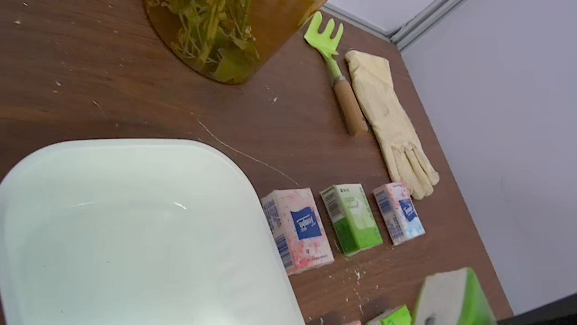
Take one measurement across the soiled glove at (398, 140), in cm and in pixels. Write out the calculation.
Actual span ≈ 24.8 cm
Opposite edges: (359, 51), (423, 197)
Span in pixels = √((423 − 359)² + (197 − 51)²) = 159 px
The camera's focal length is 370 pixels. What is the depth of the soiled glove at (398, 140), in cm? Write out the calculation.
Depth = focal length × actual span / span in pixels = 370 × 24.8 / 159 = 57.7 cm
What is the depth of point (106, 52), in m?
0.326
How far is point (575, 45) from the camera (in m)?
0.632
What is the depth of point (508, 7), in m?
0.695
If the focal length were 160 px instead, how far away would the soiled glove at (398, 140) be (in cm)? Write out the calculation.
Depth = focal length × actual span / span in pixels = 160 × 24.8 / 159 = 25.0 cm
